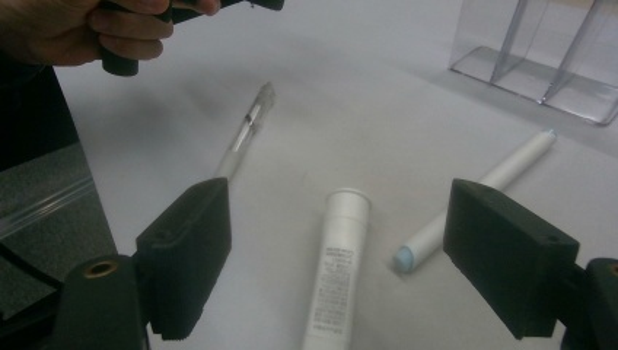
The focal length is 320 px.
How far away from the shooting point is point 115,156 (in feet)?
0.828

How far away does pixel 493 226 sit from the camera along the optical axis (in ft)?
0.255

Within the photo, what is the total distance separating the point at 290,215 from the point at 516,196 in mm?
139

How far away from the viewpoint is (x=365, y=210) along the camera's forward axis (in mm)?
171

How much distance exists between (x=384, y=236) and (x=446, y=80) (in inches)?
6.83

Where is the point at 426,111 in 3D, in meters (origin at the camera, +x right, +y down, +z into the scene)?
(0.095, -0.051, 0.254)

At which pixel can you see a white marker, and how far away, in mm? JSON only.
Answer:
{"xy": [518, 164], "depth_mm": 194}

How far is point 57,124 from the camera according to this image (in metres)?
1.131

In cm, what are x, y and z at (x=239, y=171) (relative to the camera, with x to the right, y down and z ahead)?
(-5.0, -0.3, 22.9)

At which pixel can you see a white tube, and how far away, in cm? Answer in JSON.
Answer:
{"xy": [337, 270], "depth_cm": 14.7}

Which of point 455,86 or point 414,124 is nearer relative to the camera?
point 414,124

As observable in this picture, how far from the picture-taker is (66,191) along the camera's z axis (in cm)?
114.3

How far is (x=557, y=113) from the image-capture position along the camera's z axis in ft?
0.783

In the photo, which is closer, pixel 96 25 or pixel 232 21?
pixel 96 25

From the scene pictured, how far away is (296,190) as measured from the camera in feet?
0.695

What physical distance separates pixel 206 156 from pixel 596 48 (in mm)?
273

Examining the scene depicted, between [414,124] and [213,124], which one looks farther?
[213,124]

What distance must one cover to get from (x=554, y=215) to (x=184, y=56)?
1.207 ft

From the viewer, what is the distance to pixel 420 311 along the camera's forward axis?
153mm
